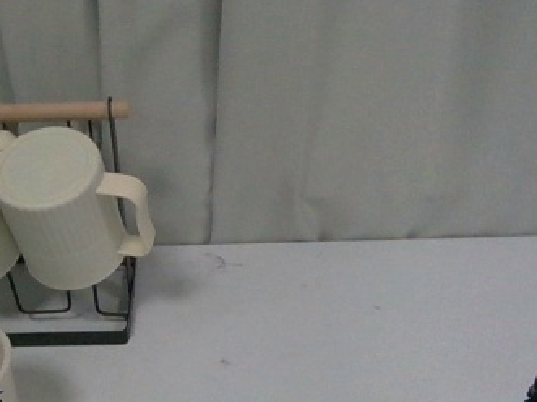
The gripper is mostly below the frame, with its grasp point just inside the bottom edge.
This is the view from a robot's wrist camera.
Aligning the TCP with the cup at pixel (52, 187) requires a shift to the left.
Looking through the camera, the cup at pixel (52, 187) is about 41cm away.
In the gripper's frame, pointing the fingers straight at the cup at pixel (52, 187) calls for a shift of 9cm to the left and 11cm down.
